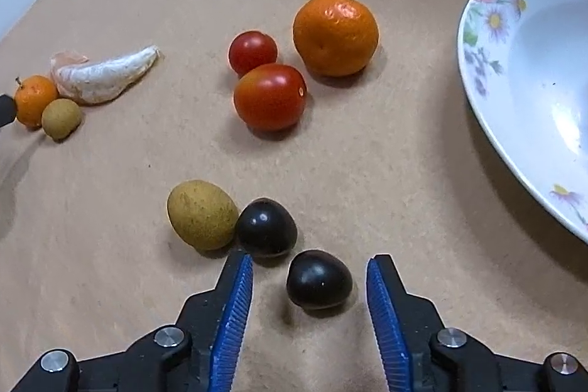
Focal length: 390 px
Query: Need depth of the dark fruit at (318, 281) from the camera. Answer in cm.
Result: 12 centimeters
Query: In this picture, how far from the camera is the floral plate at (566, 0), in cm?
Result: 16 centimeters
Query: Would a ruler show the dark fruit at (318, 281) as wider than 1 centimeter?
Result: yep
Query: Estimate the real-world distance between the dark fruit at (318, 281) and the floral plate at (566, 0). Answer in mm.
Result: 193 millimeters
